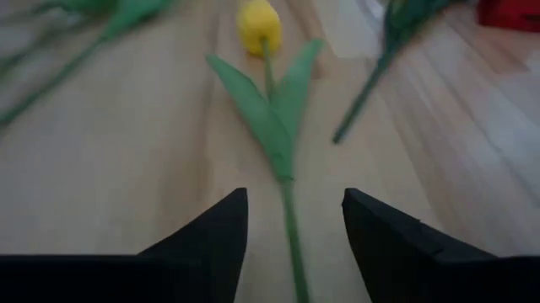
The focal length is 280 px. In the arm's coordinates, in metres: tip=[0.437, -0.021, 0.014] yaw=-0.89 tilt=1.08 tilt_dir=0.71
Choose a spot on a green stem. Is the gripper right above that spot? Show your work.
Green stem: pixel (299, 273)
Where the gripper would land: (297, 227)
Offset right in the picture ~ -0.001 m
Offset up in the picture ~ -0.020 m
Picture right, in the arm's axes = (cos(yaw), sin(yaw)) = (cos(-0.89), sin(-0.89)) = (0.629, -0.777)
Picture up, in the arm's axes = (-sin(yaw), cos(yaw)) = (0.777, 0.629)
Move = offset right * picture right + offset up * picture up = -0.001 * (0.629, -0.777) + (-0.020) * (0.777, 0.629) = (-0.016, -0.012) m
Goal = tip + move = (0.437, -0.021) + (-0.016, -0.012) = (0.421, -0.033) m
Distance to move = sqrt((-0.016)**2 + (-0.012)**2) = 0.02000 m
Lined up (within 0.02 m)? 0.02000 >= 0.02, so no
